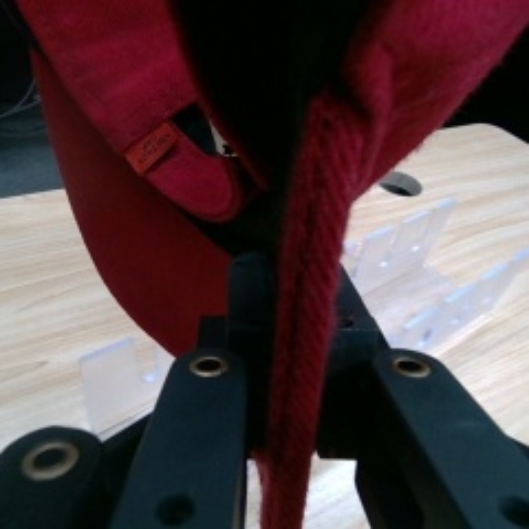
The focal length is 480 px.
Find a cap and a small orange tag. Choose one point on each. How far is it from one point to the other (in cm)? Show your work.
Cap: pixel (307, 274), depth: about 6.6 cm
Small orange tag: pixel (153, 146), depth: about 13.6 cm
Gap across the image: about 4.8 cm
Depth gap = 13.6 - 6.6 = 7.0 cm
Total distance = sqrt(gap across the image^2 + depth gap^2) = sqrt(4.8^2 + 7.0^2) = 8.5 cm
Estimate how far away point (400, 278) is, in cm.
50.1
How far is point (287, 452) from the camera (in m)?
0.077
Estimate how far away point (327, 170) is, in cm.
6.1
